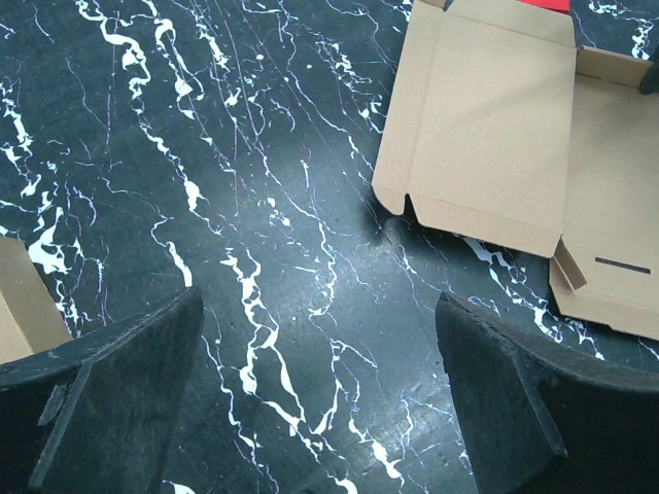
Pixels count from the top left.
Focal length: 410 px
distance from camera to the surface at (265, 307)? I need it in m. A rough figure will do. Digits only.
0.32

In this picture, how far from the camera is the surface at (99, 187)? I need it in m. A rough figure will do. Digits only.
0.34

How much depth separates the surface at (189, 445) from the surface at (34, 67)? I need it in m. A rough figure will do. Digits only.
0.08

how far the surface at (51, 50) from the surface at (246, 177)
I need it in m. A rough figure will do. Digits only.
0.23

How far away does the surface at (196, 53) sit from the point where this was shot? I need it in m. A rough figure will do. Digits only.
0.39

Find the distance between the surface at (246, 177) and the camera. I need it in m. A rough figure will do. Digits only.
0.35

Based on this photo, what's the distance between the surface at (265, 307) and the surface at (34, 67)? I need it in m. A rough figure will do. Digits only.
0.32

